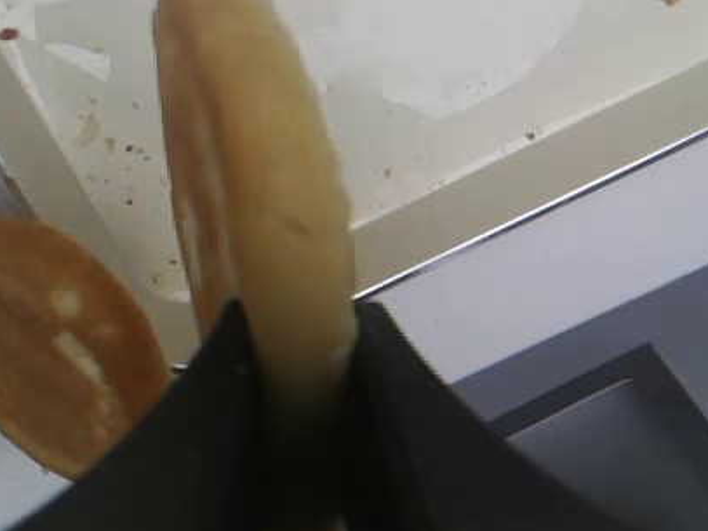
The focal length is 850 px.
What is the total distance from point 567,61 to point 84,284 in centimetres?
15.7

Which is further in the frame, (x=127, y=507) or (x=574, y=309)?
(x=574, y=309)

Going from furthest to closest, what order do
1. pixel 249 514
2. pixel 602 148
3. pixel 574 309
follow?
pixel 574 309
pixel 602 148
pixel 249 514

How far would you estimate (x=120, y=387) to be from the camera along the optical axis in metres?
0.203

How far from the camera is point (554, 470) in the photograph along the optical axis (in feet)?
1.697

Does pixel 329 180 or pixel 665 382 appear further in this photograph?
pixel 665 382

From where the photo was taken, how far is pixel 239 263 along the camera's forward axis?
0.099 meters

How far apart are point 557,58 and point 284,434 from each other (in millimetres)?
187

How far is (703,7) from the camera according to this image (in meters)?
0.260

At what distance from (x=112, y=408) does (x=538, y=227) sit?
0.489 feet

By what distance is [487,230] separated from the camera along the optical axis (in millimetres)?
251

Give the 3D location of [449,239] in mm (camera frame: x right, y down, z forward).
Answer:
(28, -8, 253)

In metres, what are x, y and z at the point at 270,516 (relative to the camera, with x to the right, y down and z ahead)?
(-0.011, 0.031, 0.112)

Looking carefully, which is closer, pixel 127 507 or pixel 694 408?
pixel 127 507

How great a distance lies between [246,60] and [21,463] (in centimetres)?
22.7

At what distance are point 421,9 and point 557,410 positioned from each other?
1.125ft

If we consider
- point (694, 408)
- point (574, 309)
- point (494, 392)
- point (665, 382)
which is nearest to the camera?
point (574, 309)

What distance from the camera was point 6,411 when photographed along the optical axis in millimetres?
233

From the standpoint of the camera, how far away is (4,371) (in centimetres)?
22.1

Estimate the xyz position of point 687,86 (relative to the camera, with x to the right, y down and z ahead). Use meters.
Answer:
(0.101, -0.055, 0.263)

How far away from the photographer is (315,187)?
96 mm

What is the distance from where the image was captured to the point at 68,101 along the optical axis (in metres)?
0.233

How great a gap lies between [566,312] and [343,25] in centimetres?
12.8
